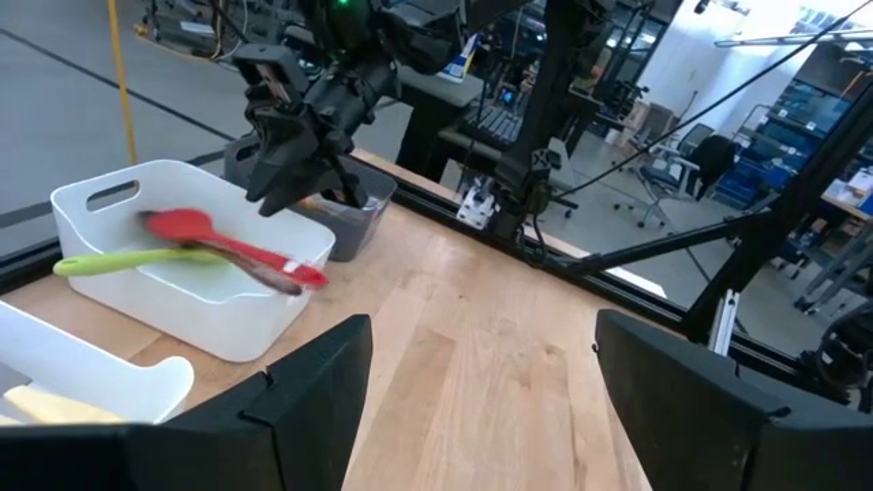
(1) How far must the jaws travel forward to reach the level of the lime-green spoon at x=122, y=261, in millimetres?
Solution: 196 mm
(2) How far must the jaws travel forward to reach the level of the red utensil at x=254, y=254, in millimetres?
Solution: 232 mm
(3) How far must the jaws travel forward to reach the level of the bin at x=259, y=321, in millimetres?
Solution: 206 mm
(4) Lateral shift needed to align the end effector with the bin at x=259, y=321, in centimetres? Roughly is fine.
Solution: Left 15 cm
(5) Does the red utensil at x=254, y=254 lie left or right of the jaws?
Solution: Left
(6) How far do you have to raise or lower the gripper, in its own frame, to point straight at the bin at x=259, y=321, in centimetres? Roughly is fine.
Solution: Down 11 cm
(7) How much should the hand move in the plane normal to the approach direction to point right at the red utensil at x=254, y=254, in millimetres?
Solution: Left 159 mm, down 68 mm
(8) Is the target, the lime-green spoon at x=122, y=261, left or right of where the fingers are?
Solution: Left
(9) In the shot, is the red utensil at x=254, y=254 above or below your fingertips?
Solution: Above
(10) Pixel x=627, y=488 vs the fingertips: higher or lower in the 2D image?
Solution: Lower
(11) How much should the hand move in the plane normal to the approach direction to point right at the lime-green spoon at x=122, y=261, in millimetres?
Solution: Left 240 mm, down 60 mm
